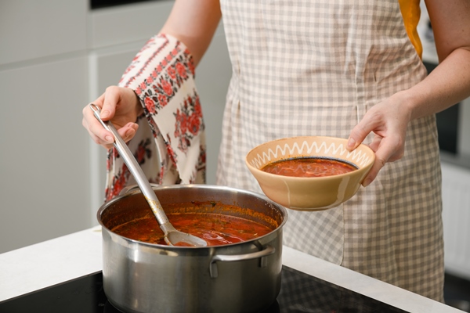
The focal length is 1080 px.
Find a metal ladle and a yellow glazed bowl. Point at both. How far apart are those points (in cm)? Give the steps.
Metal ladle: pixel (147, 189), depth ≈ 142.3 cm
Yellow glazed bowl: pixel (312, 185), depth ≈ 135.7 cm
Difference across the image ≈ 21.3 cm
Depth difference = 142.3 − 135.7 = 6.6 cm
Distance = √(difference across the image² + depth difference²) = √(21.3² + 6.6²) = 22.3 cm
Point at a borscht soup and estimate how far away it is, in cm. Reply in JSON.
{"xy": [194, 227], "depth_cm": 146.6}
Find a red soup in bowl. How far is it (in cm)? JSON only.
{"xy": [309, 167], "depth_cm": 145.4}
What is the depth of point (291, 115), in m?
1.75
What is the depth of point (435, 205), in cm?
181.5
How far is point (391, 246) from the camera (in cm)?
179.7
